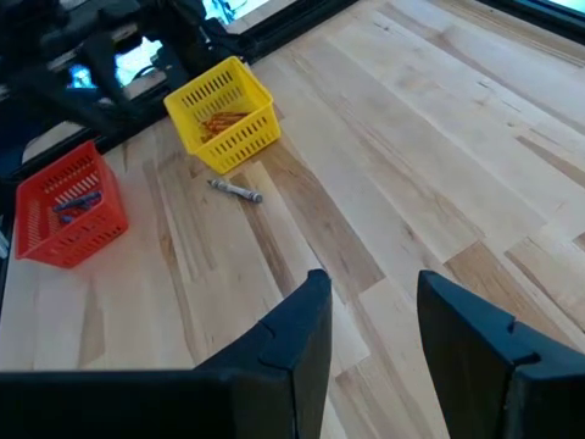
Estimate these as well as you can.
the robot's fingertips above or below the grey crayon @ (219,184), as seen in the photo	below
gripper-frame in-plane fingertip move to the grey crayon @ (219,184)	6.3 in left and 2.8 in down
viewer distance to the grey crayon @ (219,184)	18.6 in
